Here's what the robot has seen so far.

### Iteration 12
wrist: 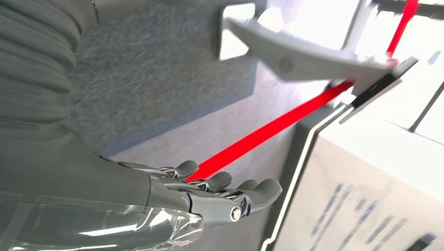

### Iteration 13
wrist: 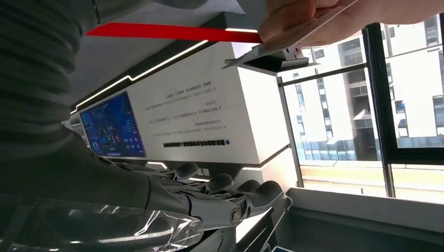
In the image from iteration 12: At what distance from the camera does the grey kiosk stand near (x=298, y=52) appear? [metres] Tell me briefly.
Depth: 1.12 m.
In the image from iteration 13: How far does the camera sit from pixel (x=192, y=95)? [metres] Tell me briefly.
Its depth is about 3.68 m.
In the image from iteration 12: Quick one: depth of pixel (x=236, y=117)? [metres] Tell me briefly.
The depth is 2.07 m.
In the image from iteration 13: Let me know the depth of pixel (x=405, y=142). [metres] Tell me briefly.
That's 2.87 m.
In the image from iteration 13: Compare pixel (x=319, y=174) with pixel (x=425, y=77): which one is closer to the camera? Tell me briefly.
Pixel (x=425, y=77) is closer.
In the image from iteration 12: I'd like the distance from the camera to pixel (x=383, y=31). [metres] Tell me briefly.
It's roughly 2.73 m from the lens.
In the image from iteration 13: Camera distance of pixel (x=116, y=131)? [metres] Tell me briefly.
Maybe 5.51 m.
